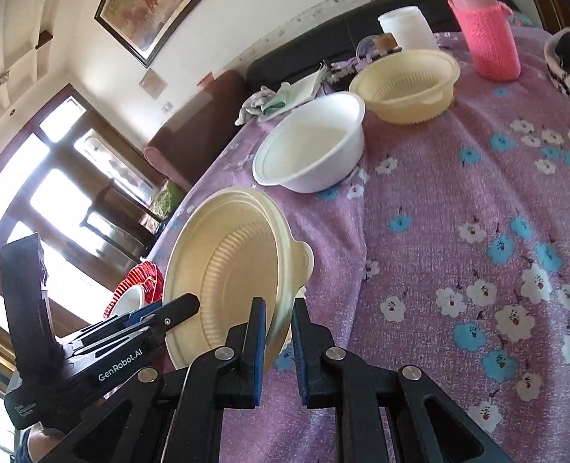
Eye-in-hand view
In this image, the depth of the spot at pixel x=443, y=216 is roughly 0.16 m.
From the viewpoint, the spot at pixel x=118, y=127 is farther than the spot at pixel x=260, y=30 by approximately 1.40 m.
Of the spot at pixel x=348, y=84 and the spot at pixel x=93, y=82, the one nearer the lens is the spot at pixel x=348, y=84.
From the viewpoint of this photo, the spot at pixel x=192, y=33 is 1.46 m away.
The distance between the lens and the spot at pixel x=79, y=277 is 2.24 m.
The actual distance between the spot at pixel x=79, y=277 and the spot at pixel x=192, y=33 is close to 2.91 m.
